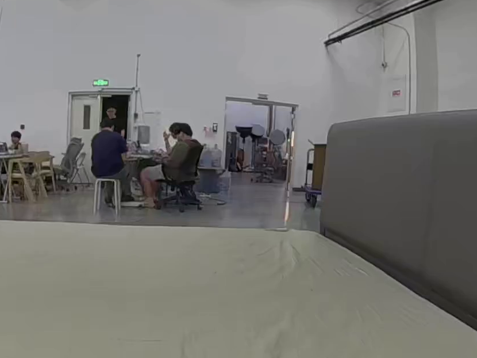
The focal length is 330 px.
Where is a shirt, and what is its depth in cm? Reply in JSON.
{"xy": [110, 146], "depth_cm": 393.5}
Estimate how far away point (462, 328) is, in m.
0.567
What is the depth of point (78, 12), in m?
5.988
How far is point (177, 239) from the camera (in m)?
1.247
